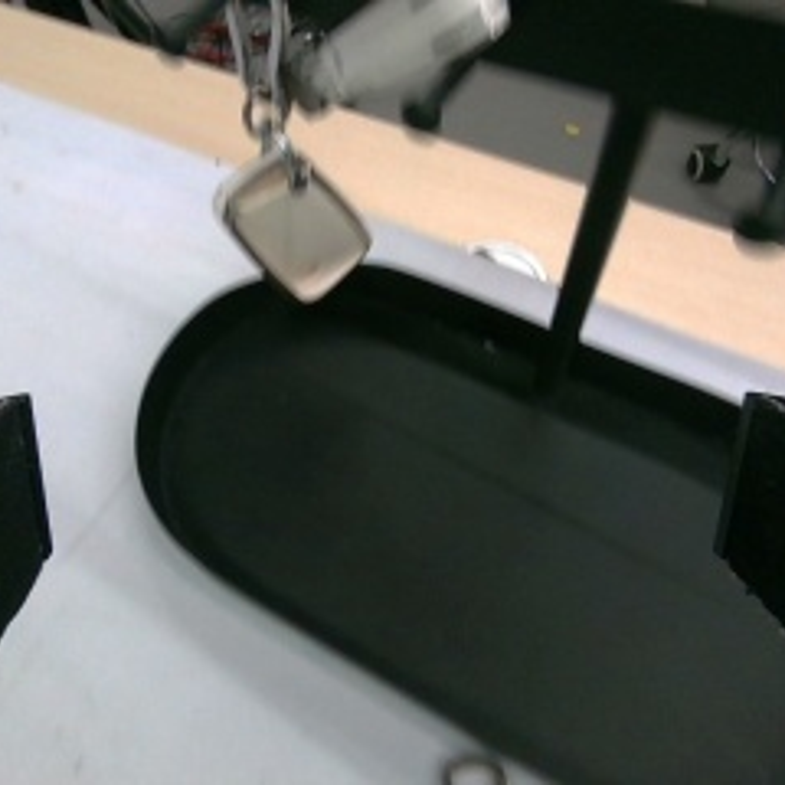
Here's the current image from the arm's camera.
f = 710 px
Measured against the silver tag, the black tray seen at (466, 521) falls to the right in the image.
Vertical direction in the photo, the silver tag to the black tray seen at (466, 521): down.
